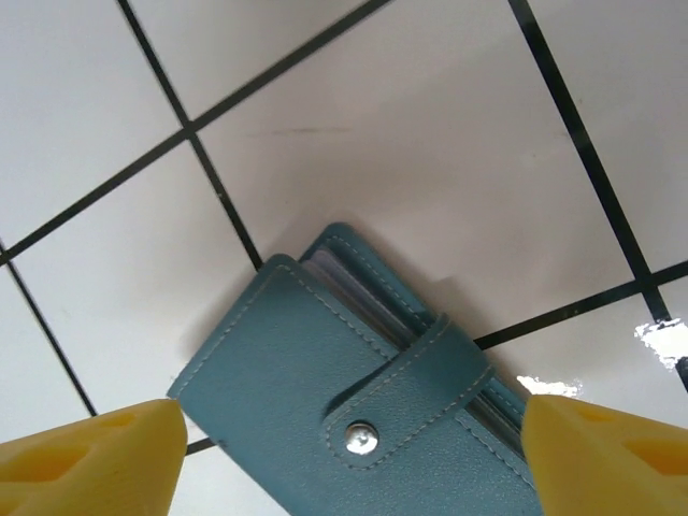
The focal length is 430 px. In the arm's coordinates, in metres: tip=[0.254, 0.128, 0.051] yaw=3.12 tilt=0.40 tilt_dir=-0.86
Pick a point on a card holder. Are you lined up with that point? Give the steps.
Card holder: pixel (321, 398)
Where the gripper would land: (380, 366)
Offset right in the image ≈ -0.018 m
Offset up in the image ≈ -0.011 m
Image right, in the arm's axes = (cos(yaw), sin(yaw)) = (cos(3.12), sin(3.12)) = (-1.000, 0.022)
Image up, in the arm's axes = (-sin(yaw), cos(yaw)) = (-0.022, -1.000)
Move = offset right · image right + offset up · image up = -0.018 · (-1.000, 0.022) + (-0.011) · (-0.022, -1.000) = (0.018, 0.011) m
Goal = tip + move = (0.254, 0.128) + (0.018, 0.011) = (0.272, 0.139) m
Length of the move = √(0.018² + 0.011²) = 0.021 m
Lined up (within 0.02 m)? 0.021 ≥ 0.02, so no
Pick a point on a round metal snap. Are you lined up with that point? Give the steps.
Round metal snap: pixel (359, 435)
Where the gripper would land: (380, 366)
Offset right in the image ≈ -0.007 m
Offset up in the image ≈ -0.021 m
Image right, in the arm's axes = (cos(yaw), sin(yaw)) = (cos(3.12), sin(3.12)) = (-1.000, 0.022)
Image up, in the arm's axes = (-sin(yaw), cos(yaw)) = (-0.022, -1.000)
Move = offset right · image right + offset up · image up = -0.007 · (-1.000, 0.022) + (-0.021) · (-0.022, -1.000) = (0.007, 0.021) m
Goal = tip + move = (0.254, 0.128) + (0.007, 0.021) = (0.261, 0.149) m
Length of the move = √(0.007² + 0.021²) = 0.022 m
Lined up (within 0.02 m)? 0.022 ≥ 0.02, so no
